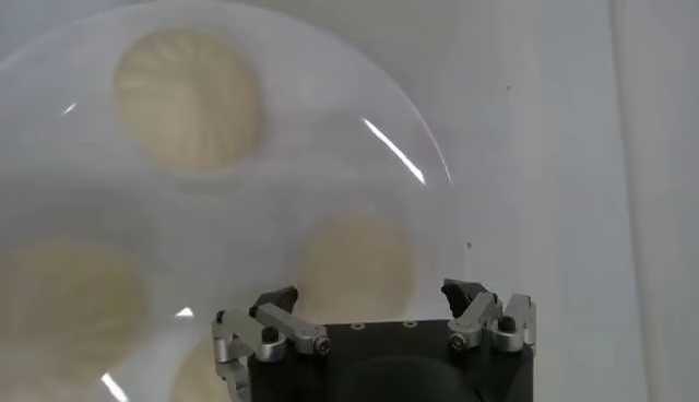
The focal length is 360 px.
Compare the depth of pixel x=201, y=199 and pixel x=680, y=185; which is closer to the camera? pixel x=201, y=199
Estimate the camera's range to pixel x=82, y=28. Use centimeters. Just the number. 19.4
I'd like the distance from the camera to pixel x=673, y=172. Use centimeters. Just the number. 34.3
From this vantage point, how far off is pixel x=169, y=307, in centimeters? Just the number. 21.8
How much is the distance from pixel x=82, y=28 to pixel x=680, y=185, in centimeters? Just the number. 48.7
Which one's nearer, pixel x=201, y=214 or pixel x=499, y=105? pixel x=201, y=214
